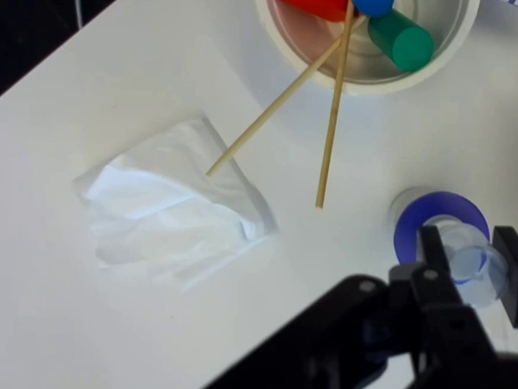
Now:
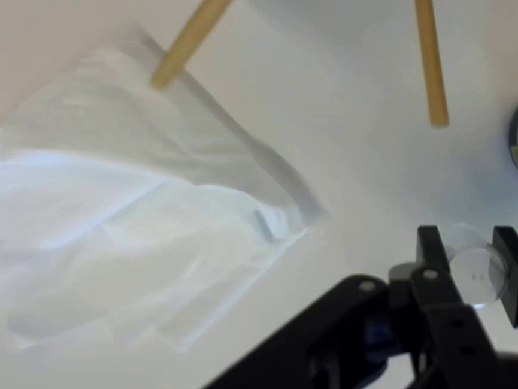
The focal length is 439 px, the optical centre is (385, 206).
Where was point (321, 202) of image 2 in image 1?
[278, 224]
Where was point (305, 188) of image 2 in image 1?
[270, 215]
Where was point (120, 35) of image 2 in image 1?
[192, 115]
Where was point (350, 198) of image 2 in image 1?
[295, 225]
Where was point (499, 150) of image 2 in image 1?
[384, 217]
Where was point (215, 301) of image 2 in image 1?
[207, 266]
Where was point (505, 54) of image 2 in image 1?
[397, 166]
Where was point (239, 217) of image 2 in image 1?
[231, 223]
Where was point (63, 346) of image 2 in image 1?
[119, 272]
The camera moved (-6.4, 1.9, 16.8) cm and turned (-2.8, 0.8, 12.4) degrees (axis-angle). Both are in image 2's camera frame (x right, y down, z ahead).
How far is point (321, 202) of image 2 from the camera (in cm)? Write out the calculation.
Match in image 1: (278, 224)
Lens distortion: small
Corrected for the turn = (278, 224) rotated by (2.8, -0.8, -12.4) degrees = (276, 226)
Shift in x = 276 - 321 = -45 px
Pixels from centre = 276 - 385 = -109 px
Depth = (focal length * move right - pixels from centre * move ahead) / shift = (439 * (-6.4) - (-109) * 16.8) / (-45) = (-2809.6 - (-1831.2)) / (-45) = -978.4 / (-45) = 21.7 cm
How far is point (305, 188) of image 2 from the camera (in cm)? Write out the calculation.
Match in image 1: (270, 215)
Lens distortion: small
Corrected for the turn = (270, 215) rotated by (2.8, -0.8, -12.4) degrees = (266, 219)
Shift in x = 266 - 305 = -39 px
Pixels from centre = 266 - 385 = -119 px
Depth = (focal length * move right - pixels from centre * move ahead) / shift = (439 * (-6.4) - (-119) * 16.8) / (-39) = (-2809.6 - (-1999.2)) / (-39) = -810.4 / (-39) = 20.8 cm
